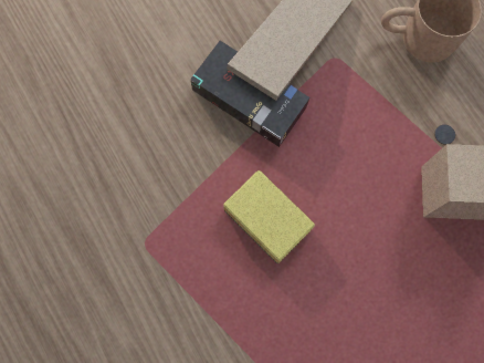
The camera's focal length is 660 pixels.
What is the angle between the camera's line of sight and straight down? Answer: ~13°
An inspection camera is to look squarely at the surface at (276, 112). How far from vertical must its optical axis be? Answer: ~0°
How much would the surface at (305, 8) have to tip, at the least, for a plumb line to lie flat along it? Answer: ~76°
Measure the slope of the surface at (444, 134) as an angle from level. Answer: ~0°
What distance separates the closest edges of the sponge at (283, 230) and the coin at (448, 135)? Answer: ~189mm
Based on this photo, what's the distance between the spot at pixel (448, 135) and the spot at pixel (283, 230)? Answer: ~240mm
